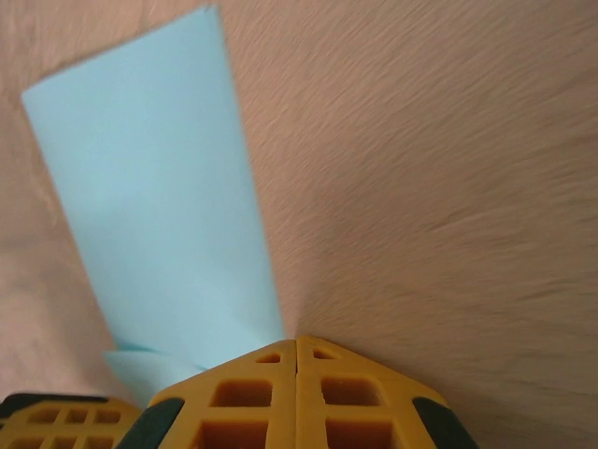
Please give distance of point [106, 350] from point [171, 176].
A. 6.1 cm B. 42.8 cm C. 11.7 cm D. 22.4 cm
C. 11.7 cm
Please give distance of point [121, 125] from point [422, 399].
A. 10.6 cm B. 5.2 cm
A. 10.6 cm
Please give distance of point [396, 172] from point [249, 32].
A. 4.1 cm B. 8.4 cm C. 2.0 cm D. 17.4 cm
A. 4.1 cm
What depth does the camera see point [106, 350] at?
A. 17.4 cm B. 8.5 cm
A. 17.4 cm
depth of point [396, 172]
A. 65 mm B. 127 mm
A. 65 mm
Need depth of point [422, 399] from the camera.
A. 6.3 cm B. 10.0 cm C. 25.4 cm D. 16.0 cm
A. 6.3 cm
